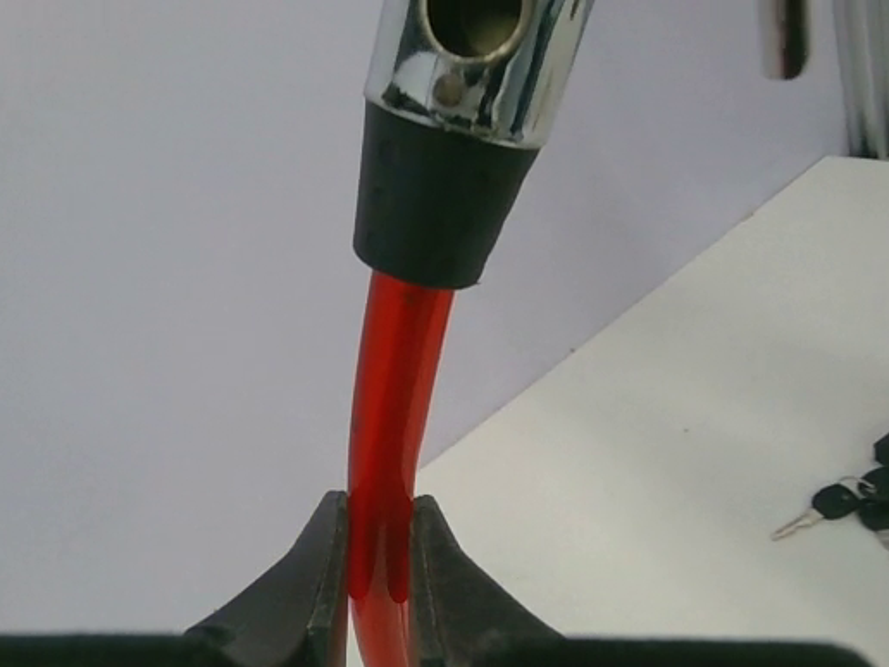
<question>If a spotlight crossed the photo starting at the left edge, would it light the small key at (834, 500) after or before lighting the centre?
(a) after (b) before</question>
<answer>a</answer>
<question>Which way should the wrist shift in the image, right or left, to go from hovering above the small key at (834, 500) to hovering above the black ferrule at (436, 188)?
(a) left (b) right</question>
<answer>a</answer>
